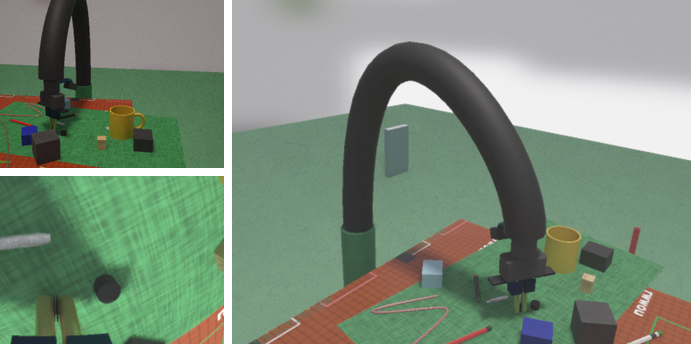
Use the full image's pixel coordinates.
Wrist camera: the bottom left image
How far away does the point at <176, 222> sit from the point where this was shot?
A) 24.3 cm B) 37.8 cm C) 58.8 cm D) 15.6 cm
D) 15.6 cm
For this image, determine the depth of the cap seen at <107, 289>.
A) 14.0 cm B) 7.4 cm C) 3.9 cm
A) 14.0 cm
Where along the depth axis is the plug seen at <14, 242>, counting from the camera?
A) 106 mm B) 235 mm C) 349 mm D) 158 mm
A) 106 mm
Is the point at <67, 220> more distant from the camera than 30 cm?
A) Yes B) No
B) No
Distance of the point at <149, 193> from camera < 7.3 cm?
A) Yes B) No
B) No
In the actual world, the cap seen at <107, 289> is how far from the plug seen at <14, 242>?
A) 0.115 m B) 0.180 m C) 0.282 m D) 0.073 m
D) 0.073 m
